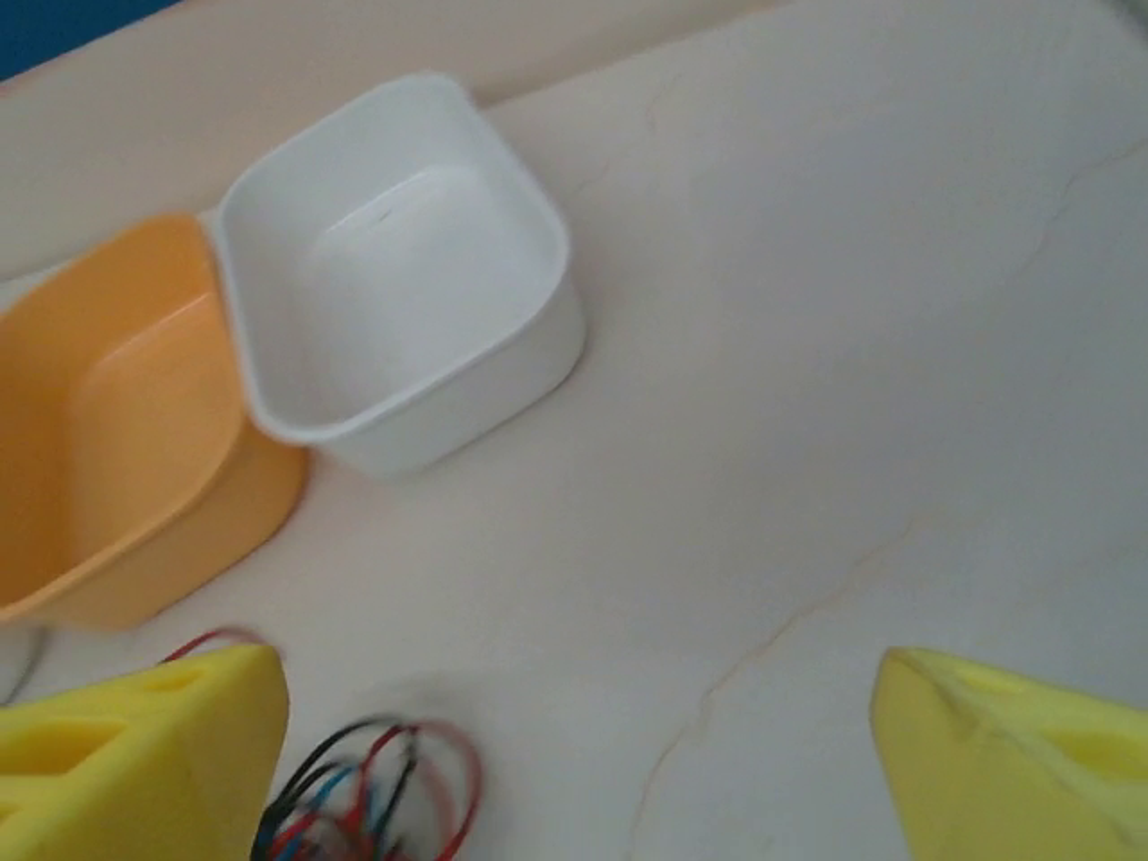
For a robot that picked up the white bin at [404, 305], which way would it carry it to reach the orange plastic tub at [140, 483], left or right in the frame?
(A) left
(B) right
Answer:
A
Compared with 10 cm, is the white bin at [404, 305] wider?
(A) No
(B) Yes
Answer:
B
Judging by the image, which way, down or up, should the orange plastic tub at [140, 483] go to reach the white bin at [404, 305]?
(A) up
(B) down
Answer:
A
